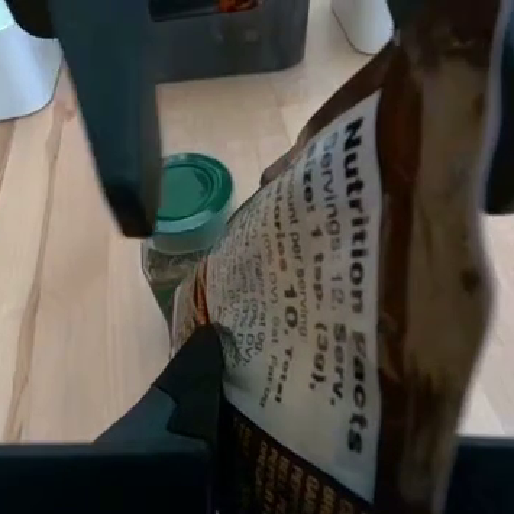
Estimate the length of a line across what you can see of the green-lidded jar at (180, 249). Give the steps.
True size ≈ 7.4 cm
Endpoints: (164, 315), (204, 156)
Size in the image = sqrt((204 - 164)^2 + (315 - 156)^2) = 164 px
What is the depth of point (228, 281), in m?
0.095
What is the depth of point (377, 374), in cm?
5.5
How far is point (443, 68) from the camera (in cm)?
4.9
